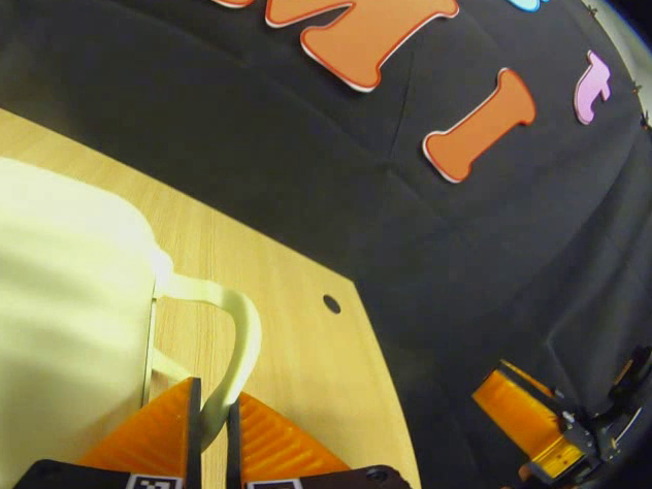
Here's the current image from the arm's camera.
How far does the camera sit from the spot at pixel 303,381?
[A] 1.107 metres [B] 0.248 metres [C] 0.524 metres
[C]
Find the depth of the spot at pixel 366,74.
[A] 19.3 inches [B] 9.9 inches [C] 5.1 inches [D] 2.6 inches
[A]
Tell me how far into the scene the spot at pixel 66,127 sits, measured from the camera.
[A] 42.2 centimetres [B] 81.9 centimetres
[A]
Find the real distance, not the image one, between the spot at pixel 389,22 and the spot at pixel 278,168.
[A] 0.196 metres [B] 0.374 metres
[B]
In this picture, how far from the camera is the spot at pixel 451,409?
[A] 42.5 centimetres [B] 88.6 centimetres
[B]
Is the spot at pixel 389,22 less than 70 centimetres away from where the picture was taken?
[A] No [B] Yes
[B]
